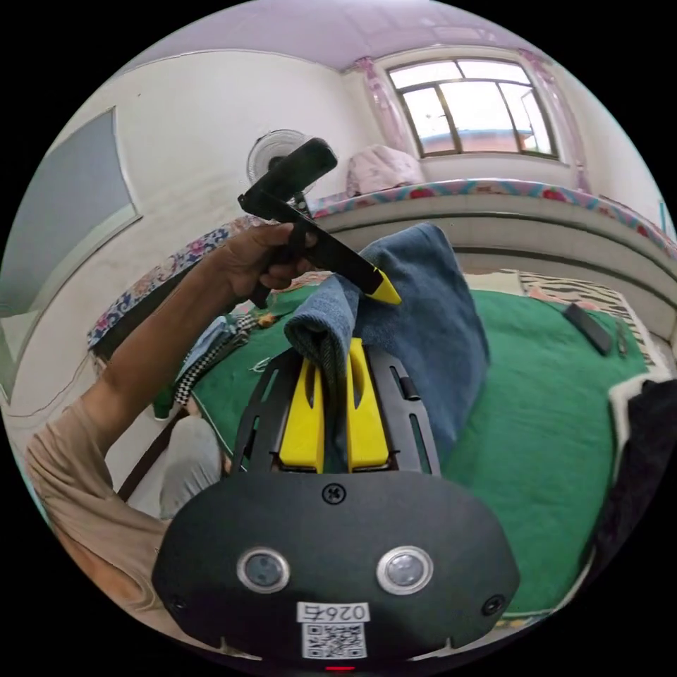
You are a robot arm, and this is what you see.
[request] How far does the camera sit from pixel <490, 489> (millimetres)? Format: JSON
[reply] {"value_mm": 205}
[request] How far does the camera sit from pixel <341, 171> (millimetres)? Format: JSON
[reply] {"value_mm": 1957}
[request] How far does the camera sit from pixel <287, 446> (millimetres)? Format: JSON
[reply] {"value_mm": 65}
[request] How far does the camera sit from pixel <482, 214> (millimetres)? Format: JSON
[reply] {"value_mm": 845}
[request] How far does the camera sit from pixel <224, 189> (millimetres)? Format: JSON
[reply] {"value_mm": 1095}
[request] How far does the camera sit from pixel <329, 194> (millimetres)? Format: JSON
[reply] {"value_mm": 1950}
